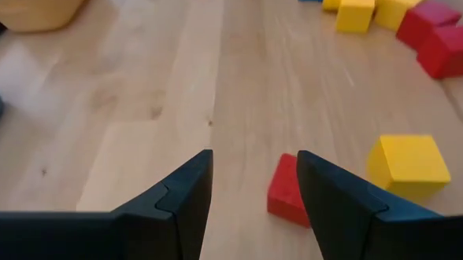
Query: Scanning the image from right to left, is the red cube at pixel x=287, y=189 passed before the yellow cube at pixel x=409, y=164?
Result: no
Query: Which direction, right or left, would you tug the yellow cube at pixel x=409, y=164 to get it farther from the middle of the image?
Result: right
